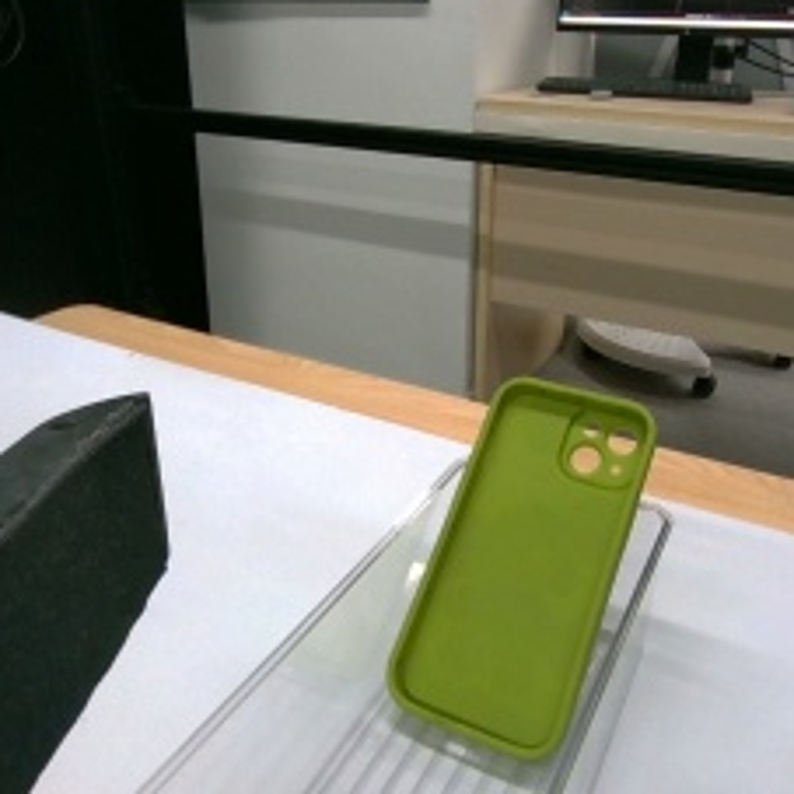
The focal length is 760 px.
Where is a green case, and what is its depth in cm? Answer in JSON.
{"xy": [491, 659], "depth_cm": 30.4}
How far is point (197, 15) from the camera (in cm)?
169.0
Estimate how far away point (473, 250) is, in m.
1.612
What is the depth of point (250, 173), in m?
1.811
